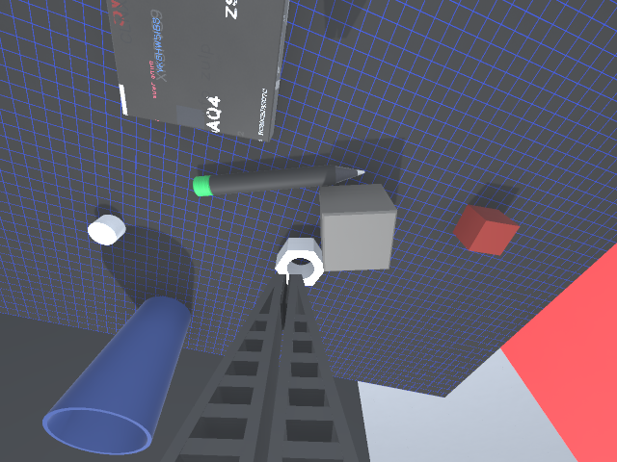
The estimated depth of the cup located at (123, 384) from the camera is 20.0 cm.
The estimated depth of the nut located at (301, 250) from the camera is 22.8 cm.
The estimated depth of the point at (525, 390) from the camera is 154.6 cm.
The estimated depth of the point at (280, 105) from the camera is 18.8 cm.
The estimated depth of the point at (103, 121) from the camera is 19.3 cm.
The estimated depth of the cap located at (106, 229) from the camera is 22.3 cm.
